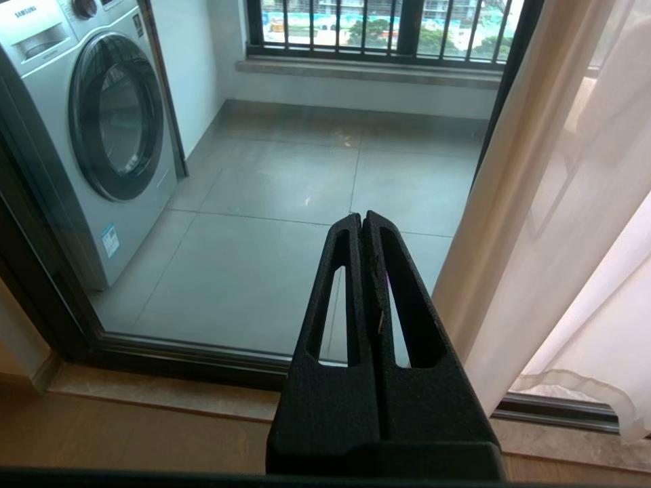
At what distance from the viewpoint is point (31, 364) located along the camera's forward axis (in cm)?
105.6

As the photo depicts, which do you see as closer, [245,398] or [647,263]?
[647,263]

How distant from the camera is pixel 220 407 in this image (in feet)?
3.729

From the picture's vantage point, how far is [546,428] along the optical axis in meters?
1.110

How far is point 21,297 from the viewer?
3.162ft

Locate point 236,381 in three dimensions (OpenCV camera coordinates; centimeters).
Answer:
(-24.6, 37.8, 119.1)

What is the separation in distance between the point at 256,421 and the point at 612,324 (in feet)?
2.735

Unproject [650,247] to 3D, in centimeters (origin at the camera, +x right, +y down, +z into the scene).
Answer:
(51.1, 0.5, 68.1)

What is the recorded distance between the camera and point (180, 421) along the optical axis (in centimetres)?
110.6

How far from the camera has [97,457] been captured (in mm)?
1017

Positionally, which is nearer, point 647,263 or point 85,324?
point 647,263

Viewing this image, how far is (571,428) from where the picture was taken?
1.109 m

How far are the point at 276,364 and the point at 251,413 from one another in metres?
0.136

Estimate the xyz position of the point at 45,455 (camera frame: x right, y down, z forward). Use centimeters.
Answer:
(-66.2, 50.1, 101.9)

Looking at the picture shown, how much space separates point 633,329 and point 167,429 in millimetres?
1062

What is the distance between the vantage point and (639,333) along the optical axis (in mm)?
831

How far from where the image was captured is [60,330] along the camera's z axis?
1.065 meters

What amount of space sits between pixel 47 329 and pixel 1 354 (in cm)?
10.8

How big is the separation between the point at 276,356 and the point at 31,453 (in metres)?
0.614

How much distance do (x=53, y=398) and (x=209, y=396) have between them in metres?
0.401
